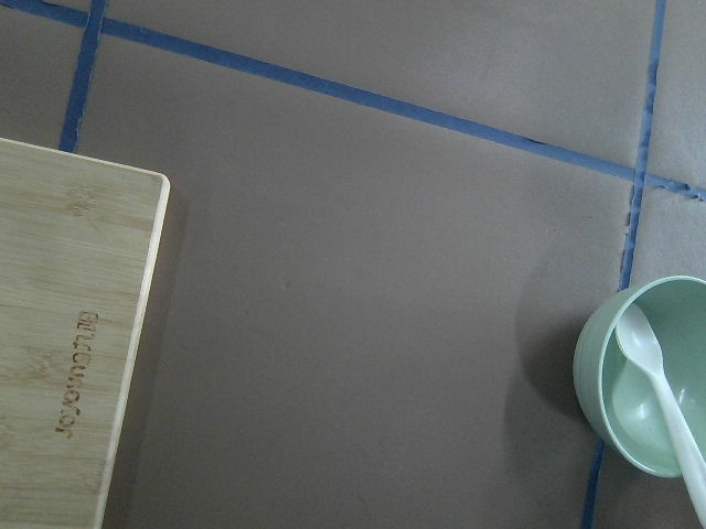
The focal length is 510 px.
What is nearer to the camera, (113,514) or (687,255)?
(113,514)

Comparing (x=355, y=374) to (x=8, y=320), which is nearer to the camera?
(x=8, y=320)

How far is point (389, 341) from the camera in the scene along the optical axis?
1.147 feet

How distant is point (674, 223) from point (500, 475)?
24.4 centimetres

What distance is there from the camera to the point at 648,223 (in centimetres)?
40.5

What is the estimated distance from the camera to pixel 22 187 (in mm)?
279

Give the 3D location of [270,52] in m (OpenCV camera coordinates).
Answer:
(-0.053, -0.139, 0.331)

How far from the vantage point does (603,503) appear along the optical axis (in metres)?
0.391

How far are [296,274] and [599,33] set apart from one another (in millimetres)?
300

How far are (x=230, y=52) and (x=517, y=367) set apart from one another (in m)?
0.293

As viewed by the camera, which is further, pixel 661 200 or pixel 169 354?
pixel 661 200

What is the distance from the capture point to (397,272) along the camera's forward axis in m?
0.352

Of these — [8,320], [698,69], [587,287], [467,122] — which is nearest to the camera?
[8,320]

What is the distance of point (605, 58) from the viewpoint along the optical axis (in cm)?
39.6

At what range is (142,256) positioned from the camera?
0.295m

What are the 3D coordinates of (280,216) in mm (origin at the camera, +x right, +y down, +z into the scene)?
(-47, -32, 332)

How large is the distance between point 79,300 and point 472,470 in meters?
0.280

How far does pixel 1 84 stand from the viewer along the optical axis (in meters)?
0.292

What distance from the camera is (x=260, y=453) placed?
1.071ft

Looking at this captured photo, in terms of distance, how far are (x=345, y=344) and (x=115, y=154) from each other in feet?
0.608

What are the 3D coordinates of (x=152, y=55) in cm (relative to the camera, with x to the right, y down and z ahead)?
(-12.3, -13.0, 31.3)

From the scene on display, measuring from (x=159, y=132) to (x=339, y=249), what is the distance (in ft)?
0.437

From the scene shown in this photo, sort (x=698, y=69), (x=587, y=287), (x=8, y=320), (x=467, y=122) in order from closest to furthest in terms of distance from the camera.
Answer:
(x=8, y=320) → (x=467, y=122) → (x=587, y=287) → (x=698, y=69)
